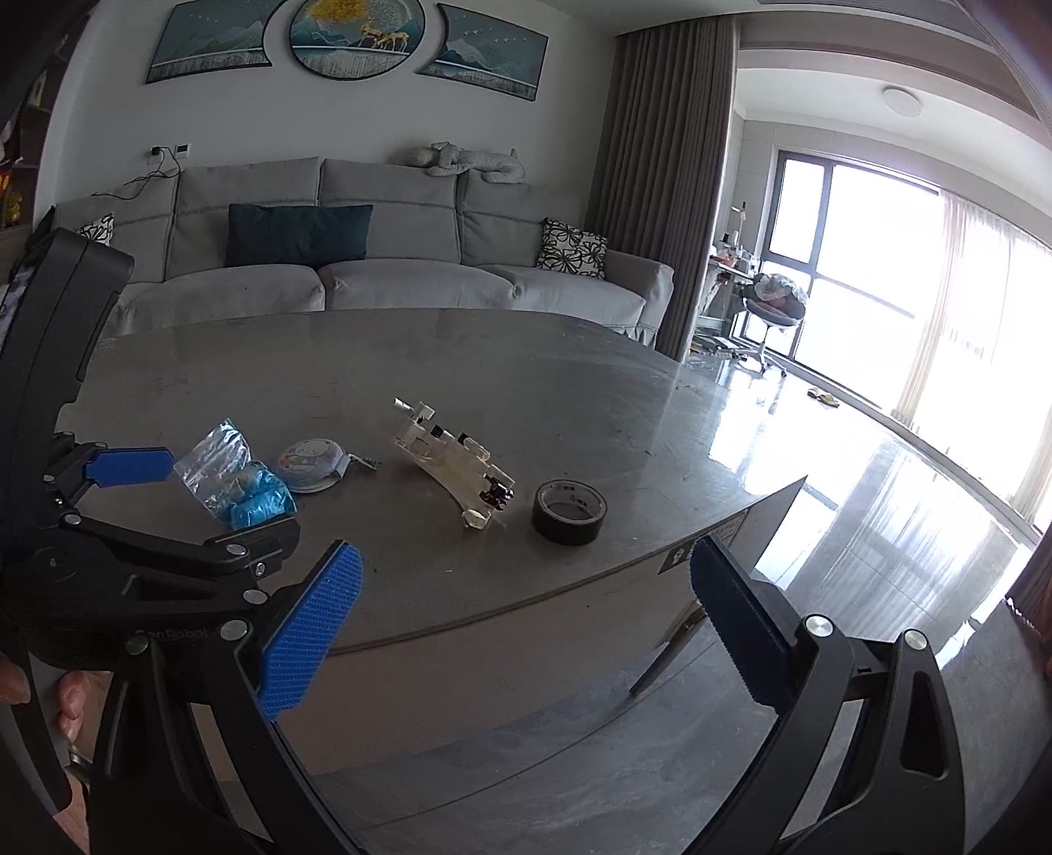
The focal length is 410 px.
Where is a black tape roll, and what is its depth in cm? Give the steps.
Location: (567, 509)
Edges: (533, 506), (604, 518)
Size in the image = √((604 − 533)² + (518 − 506)²) = 72 px
Physical size ≈ 4.6 cm
Depth = focal length × physical size ÷ size in the image = 410 × 4.6 ÷ 72 = 26.2 cm
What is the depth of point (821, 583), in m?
0.797
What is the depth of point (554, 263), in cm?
201.2
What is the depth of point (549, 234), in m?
2.050
